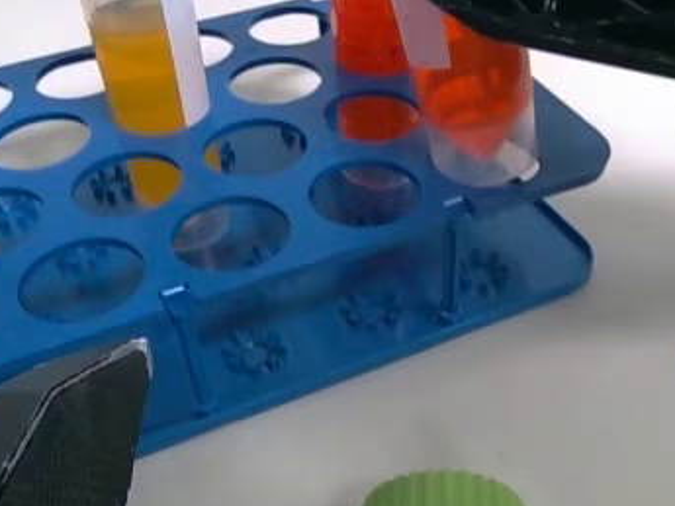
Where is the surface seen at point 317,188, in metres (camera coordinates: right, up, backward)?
(-0.005, 0.016, -0.203)

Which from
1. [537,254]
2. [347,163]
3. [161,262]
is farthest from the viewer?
[537,254]

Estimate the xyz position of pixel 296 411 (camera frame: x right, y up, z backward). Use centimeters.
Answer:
(-1.1, -4.2, -20.3)

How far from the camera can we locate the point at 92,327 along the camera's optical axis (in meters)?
0.164

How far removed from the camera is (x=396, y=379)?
0.688 feet

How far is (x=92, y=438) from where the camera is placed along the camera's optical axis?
0.082 metres

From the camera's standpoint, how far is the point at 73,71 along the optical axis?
0.964ft

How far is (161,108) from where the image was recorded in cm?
21.7

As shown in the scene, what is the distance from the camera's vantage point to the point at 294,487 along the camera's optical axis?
18.6cm

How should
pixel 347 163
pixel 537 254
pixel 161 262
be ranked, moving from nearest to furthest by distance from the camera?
1. pixel 161 262
2. pixel 347 163
3. pixel 537 254

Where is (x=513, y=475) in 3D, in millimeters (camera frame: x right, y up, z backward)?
(42, -54, -185)

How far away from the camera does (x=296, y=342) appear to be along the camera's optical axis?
0.707 ft

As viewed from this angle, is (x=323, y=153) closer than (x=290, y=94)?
Yes

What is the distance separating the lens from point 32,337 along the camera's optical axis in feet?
0.533

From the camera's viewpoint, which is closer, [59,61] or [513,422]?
[513,422]

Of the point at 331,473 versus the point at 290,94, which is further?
the point at 290,94

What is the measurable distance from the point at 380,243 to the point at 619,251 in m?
0.098

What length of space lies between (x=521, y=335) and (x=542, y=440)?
0.118ft

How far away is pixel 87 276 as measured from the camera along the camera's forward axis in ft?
0.701

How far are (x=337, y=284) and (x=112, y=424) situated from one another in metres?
0.148

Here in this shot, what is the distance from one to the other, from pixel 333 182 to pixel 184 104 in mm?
48

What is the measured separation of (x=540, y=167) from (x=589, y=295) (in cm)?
5.1
